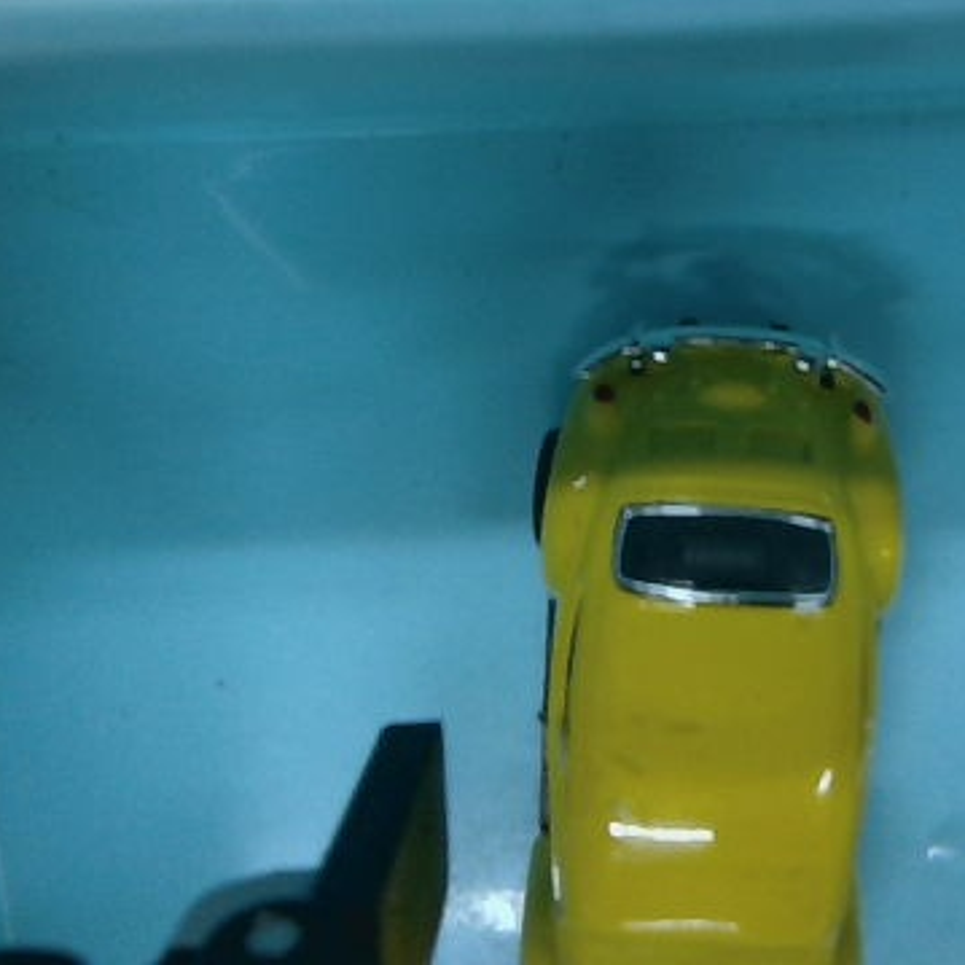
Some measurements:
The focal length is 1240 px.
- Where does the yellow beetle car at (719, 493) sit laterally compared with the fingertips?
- 3 millimeters to the left.
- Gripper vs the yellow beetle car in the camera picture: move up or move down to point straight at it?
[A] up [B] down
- [A] up
